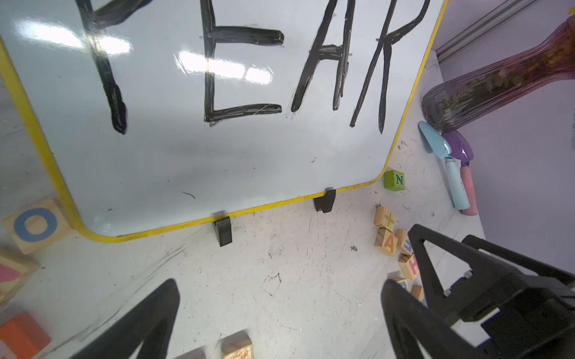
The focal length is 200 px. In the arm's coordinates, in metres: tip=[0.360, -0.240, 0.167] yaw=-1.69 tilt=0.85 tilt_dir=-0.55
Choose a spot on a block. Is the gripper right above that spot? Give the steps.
Block: at (46, 229)
Spot straight below the gripper: (225, 262)
Error right in the picture ≈ -0.142 m
Error up in the picture ≈ 0.029 m
Picture right, in the arm's axes = (cos(yaw), sin(yaw)) = (cos(-1.69), sin(-1.69)) = (-0.119, -0.993)
Picture up, in the arm's axes = (-sin(yaw), cos(yaw)) = (0.993, -0.119)
Move = error right * picture right + error up * picture up = -0.142 * (-0.119, -0.993) + 0.029 * (0.993, -0.119) = (0.046, 0.138) m
Target = tip + move = (0.360, -0.240) + (0.046, 0.138) = (0.406, -0.102) m
Distance to move = sqrt(0.046^2 + 0.138^2) = 0.145 m
Lined up (within 0.02 m)? 0.145 >= 0.02, so no
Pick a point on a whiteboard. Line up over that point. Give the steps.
Whiteboard: at (152, 170)
Spot straight below the gripper: (225, 262)
Error right in the picture ≈ -0.072 m
Error up in the picture ≈ 0.072 m
Picture right, in the arm's axes = (cos(yaw), sin(yaw)) = (cos(-1.69), sin(-1.69)) = (-0.119, -0.993)
Picture up, in the arm's axes = (-sin(yaw), cos(yaw)) = (0.993, -0.119)
Move = error right * picture right + error up * picture up = -0.072 * (-0.119, -0.993) + 0.072 * (0.993, -0.119) = (0.080, 0.063) m
Target = tip + move = (0.360, -0.240) + (0.080, 0.063) = (0.440, -0.177) m
Distance to move = sqrt(0.080^2 + 0.063^2) = 0.102 m
Lined up already (within 0.02 m)? 0.102 >= 0.02, so no
